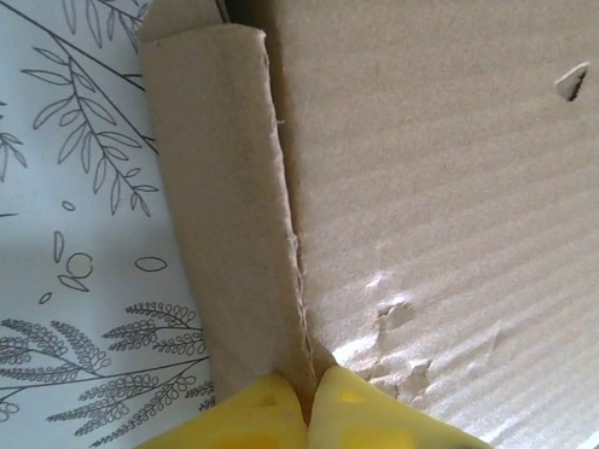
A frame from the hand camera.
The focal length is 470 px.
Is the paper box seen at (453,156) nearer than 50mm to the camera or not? no
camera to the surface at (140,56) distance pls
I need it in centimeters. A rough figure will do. 10cm
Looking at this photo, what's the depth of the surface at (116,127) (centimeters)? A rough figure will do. 11cm
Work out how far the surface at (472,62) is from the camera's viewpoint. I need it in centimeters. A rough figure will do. 9cm
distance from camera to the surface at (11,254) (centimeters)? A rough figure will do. 10cm
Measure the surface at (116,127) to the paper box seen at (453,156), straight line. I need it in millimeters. 74mm
